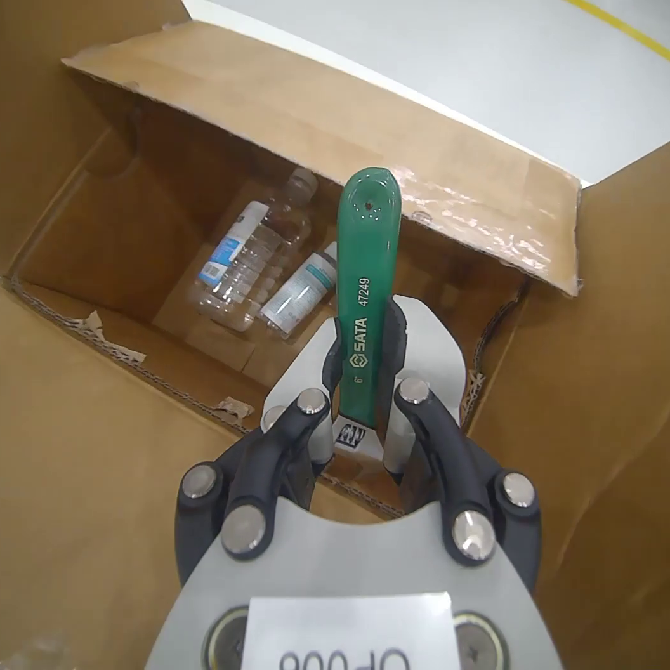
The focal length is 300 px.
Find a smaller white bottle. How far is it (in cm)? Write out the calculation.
Pixel: (301, 289)
Edges: (292, 274), (321, 300)
Span in pixels = √((321 - 292)² + (300 - 274)²) = 39 px
True span ≈ 3.8 cm
Depth = focal length · true span / span in pixels = 300 · 3.8 / 39 = 29.2 cm
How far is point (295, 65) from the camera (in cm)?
19.4
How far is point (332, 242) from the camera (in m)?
0.348
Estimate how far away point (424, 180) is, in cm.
16.1
